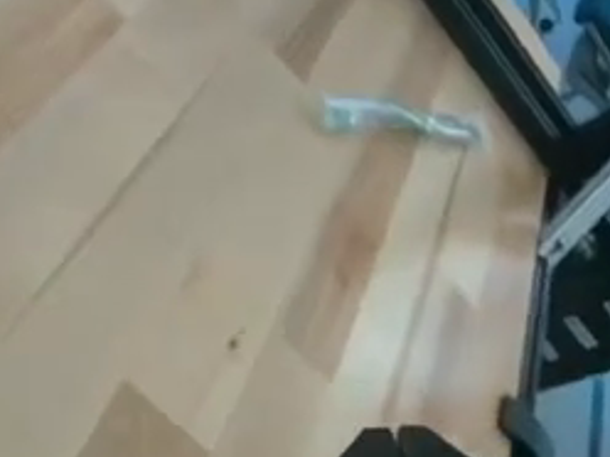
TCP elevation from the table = 17 centimetres
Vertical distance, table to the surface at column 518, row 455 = 0 centimetres
